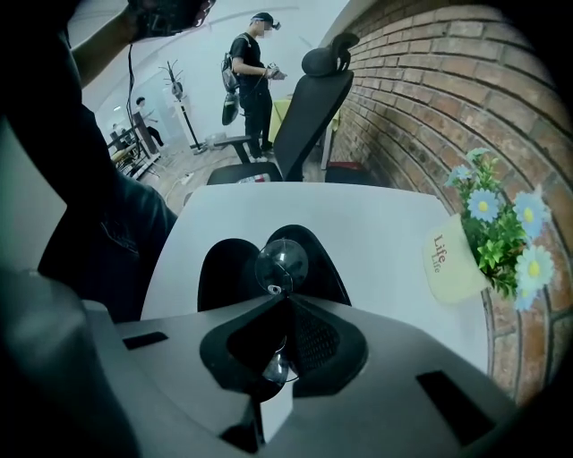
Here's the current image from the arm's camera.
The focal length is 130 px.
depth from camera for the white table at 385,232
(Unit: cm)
19.0 cm.
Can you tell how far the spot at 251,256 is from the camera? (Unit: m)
0.167 m.
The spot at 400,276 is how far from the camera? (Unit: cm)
15.0 cm.
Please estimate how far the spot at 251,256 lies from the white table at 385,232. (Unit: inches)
8.2 in.
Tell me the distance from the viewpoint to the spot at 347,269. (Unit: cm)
16.3 cm.
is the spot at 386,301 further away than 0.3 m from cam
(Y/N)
N.
